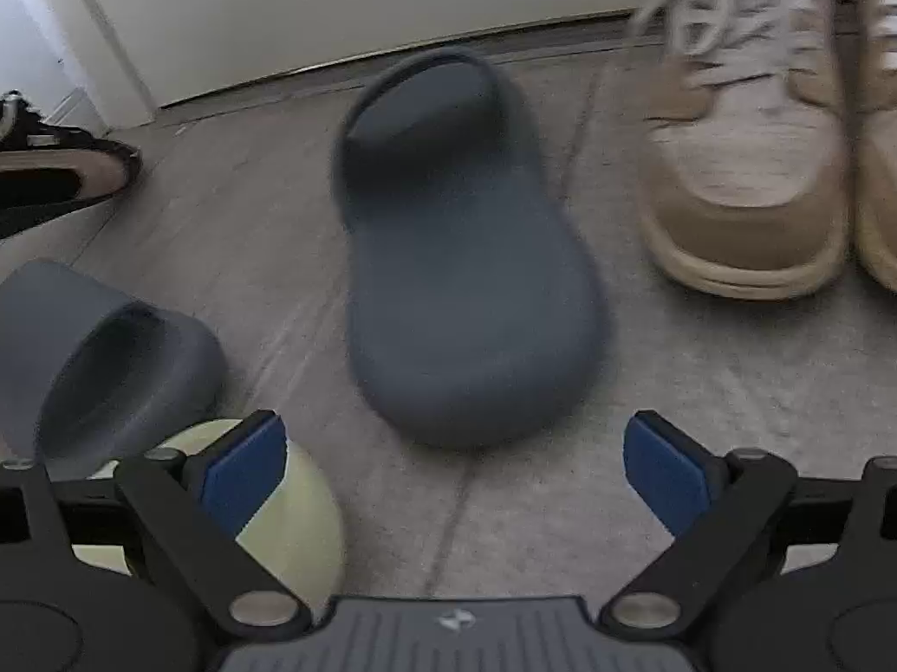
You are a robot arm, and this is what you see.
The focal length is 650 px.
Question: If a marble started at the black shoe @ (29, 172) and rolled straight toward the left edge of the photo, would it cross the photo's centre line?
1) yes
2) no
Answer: 2

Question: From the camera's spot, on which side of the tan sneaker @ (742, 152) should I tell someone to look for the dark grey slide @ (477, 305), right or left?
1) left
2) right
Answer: 1

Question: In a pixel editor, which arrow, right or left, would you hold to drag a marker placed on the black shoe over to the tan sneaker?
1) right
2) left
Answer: 1

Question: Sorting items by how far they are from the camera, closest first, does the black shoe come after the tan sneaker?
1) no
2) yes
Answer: 2

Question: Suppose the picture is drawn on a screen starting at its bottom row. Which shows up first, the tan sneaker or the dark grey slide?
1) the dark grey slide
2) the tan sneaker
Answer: 1

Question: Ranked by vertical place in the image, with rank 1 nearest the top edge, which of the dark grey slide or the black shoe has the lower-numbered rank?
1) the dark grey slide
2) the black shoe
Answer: 2

